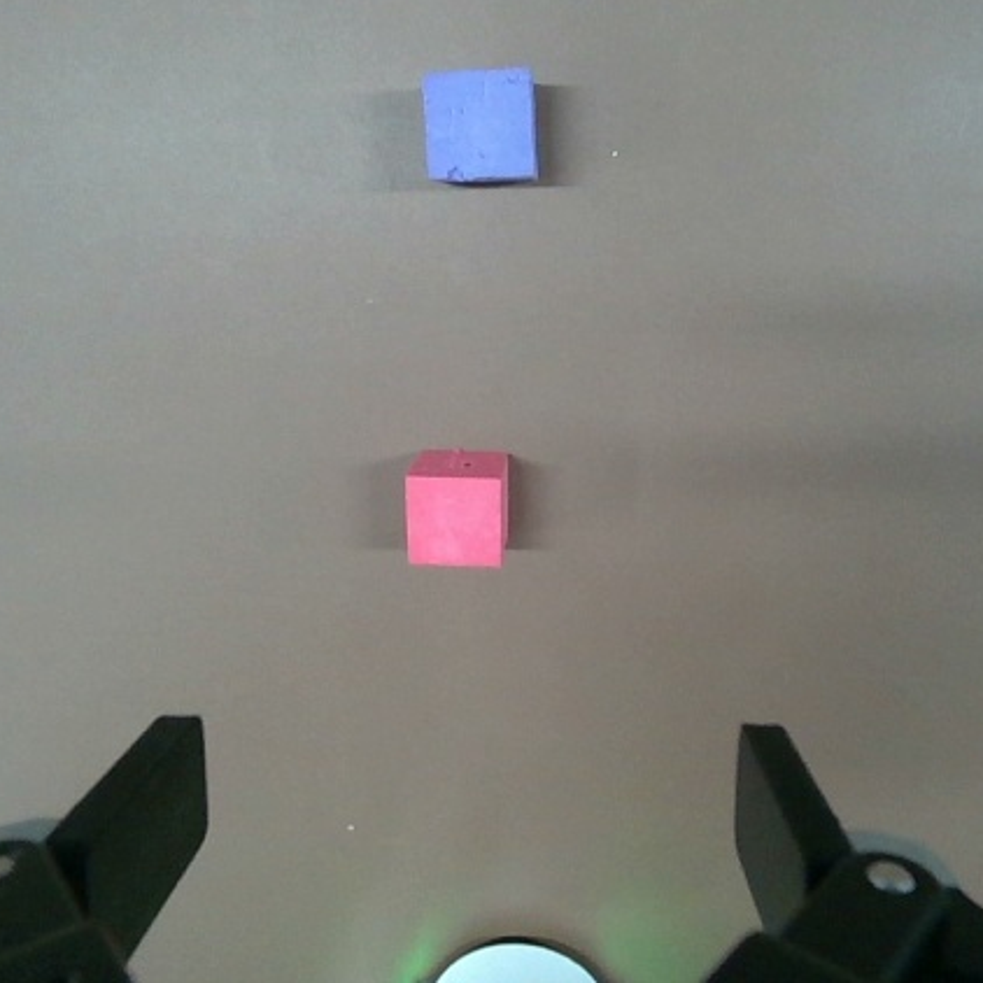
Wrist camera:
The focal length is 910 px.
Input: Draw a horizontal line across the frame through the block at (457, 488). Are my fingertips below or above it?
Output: below
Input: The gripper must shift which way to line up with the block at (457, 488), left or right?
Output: left
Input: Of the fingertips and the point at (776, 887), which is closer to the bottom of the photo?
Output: the point at (776, 887)
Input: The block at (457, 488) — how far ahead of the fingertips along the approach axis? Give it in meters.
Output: 0.401
